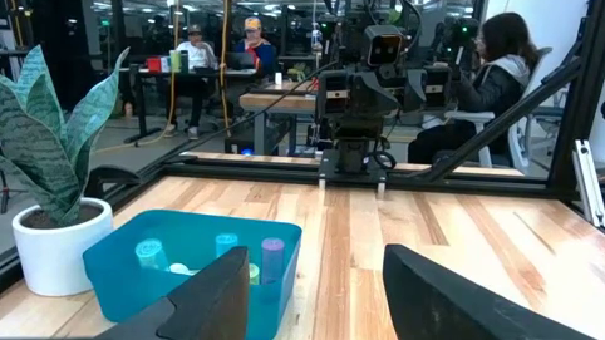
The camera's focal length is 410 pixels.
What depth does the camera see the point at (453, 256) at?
That's 0.511 meters.
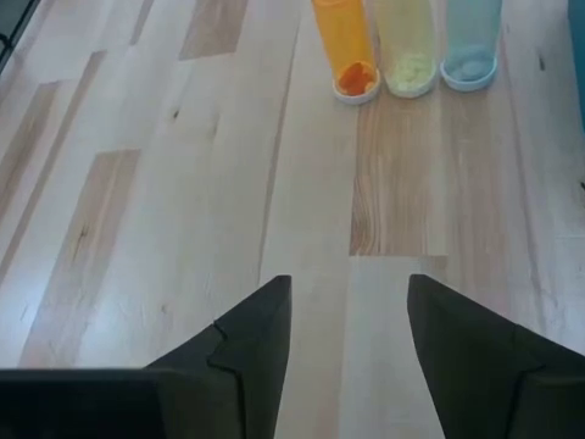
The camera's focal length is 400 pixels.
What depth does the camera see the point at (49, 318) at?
That's 0.226 meters.
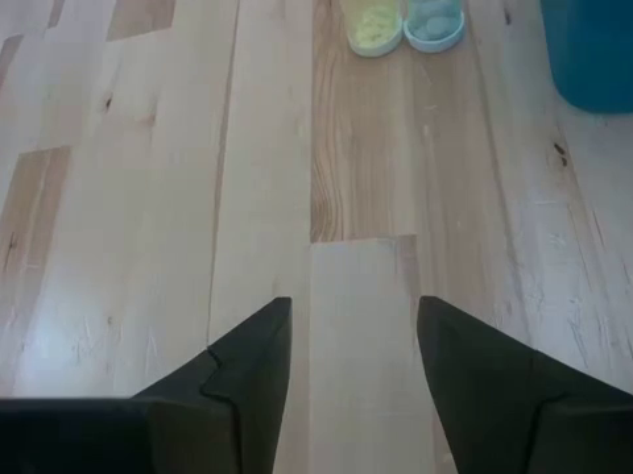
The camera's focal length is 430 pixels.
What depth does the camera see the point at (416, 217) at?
That's 0.174 meters.
